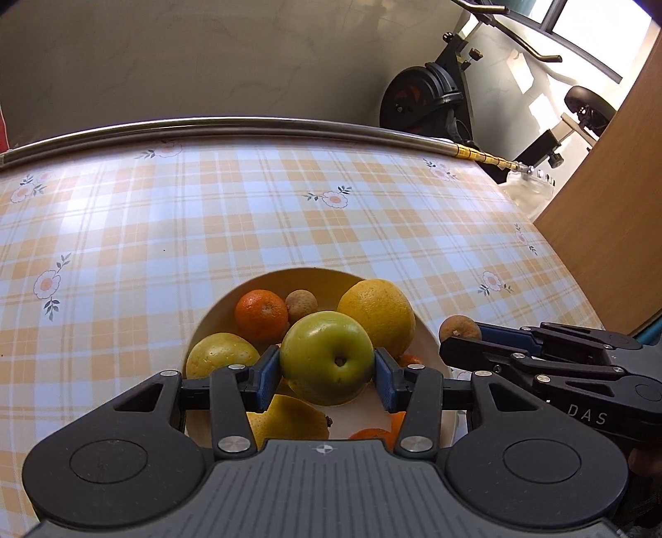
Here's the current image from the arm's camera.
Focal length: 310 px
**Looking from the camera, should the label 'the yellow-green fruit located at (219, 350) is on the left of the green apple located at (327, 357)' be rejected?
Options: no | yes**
no

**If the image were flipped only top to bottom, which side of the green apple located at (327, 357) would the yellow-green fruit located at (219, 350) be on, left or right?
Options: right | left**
left

